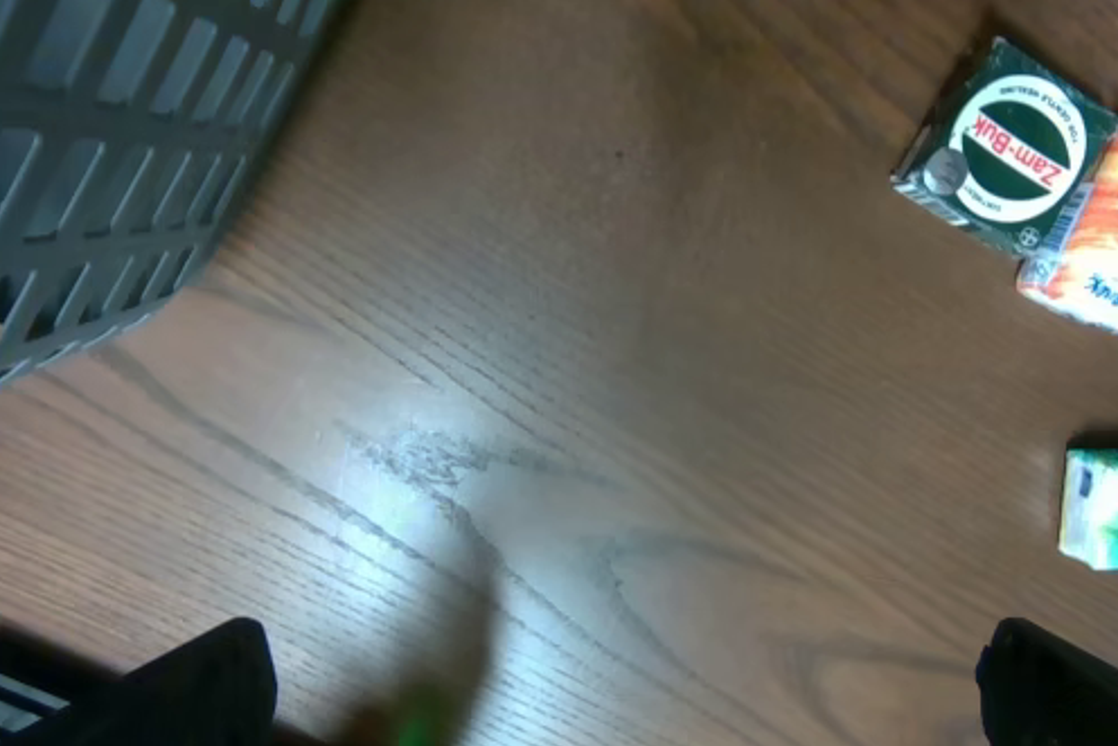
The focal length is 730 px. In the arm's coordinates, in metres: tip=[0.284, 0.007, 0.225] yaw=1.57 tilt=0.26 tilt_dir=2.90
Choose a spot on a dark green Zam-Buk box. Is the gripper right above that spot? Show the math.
Dark green Zam-Buk box: at (1008, 145)
Going straight down, the gripper lands at: (585, 373)
Offset right in the image ≈ 0.166 m
Offset up in the image ≈ 0.095 m
Image right, in the arm's axes = (cos(yaw), sin(yaw)) = (cos(1.57), sin(1.57)) = (0.001, 1.000)
Image up, in the arm's axes = (-sin(yaw), cos(yaw)) = (-1.000, 0.001)
Move = offset right × image right + offset up × image up = 0.166 × (0.001, 1.000) + 0.095 × (-1.000, 0.001) = (-0.095, 0.166) m
Goal = tip + move = (0.284, 0.007) + (-0.095, 0.166) = (0.189, 0.173) m
Length of the move = √((-0.095)² + 0.166²) = 0.191 m
Lined up (within 0.02 m)? 0.191 ≥ 0.02, so no
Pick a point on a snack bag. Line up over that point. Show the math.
Snack bag: at (1103, 276)
Going straight down, the gripper lands at: (585, 373)
Offset right in the image ≈ 0.209 m
Offset up in the image ≈ 0.045 m
Image right, in the arm's axes = (cos(yaw), sin(yaw)) = (cos(1.57), sin(1.57)) = (0.001, 1.000)
Image up, in the arm's axes = (-sin(yaw), cos(yaw)) = (-1.000, 0.001)
Move = offset right × image right + offset up × image up = 0.209 × (0.001, 1.000) + 0.045 × (-1.000, 0.001) = (-0.045, 0.209) m
Goal = tip + move = (0.284, 0.007) + (-0.045, 0.209) = (0.239, 0.216) m
Length of the move = √((-0.045)² + 0.209²) = 0.214 m
Lined up before moving (within 0.02 m)? 0.214 ≥ 0.02, so no
